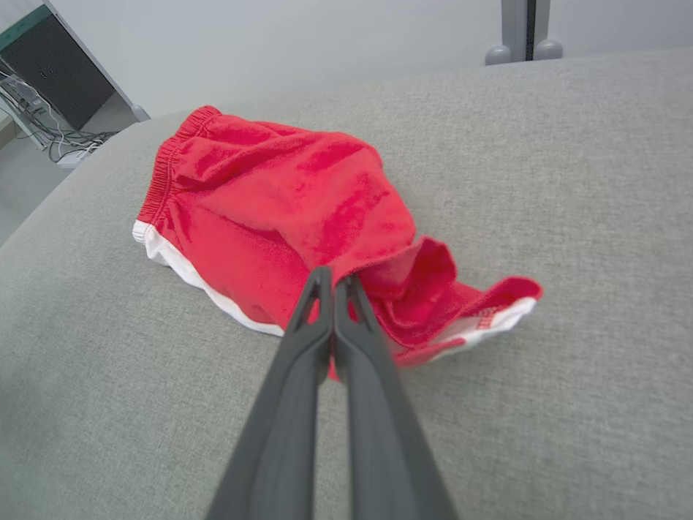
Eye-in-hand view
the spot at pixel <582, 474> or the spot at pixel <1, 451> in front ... The spot at pixel <582, 474>
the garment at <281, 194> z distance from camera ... 220 mm
